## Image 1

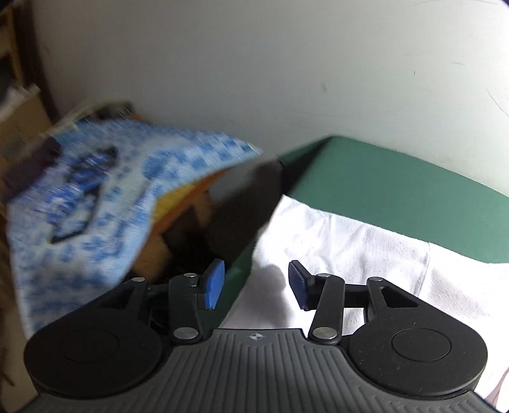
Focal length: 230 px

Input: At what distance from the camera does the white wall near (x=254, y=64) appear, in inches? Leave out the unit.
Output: 14.9
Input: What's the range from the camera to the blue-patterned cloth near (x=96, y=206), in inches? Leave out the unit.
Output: 12.4
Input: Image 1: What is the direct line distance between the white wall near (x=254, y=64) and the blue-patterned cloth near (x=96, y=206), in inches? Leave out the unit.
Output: 14.5
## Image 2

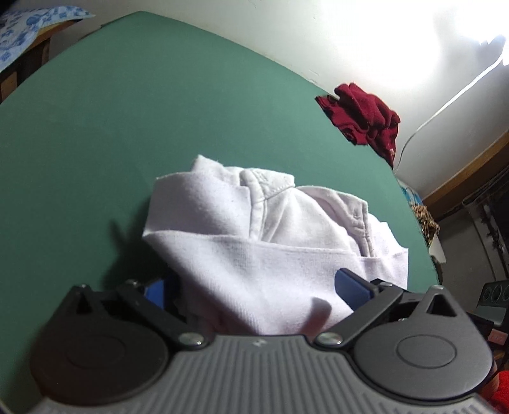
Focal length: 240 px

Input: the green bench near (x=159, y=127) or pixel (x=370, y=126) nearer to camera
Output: green bench near (x=159, y=127)
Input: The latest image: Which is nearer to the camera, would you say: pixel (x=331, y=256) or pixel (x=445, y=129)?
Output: pixel (x=331, y=256)
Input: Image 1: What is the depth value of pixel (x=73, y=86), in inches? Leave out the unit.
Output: 30.0
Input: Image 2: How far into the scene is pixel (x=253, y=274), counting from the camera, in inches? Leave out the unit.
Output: 5.0
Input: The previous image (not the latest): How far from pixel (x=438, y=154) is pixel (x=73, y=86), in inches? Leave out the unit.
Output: 53.5
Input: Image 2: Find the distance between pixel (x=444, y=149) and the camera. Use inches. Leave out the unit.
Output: 36.7
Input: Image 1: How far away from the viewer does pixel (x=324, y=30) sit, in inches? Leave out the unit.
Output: 10.9
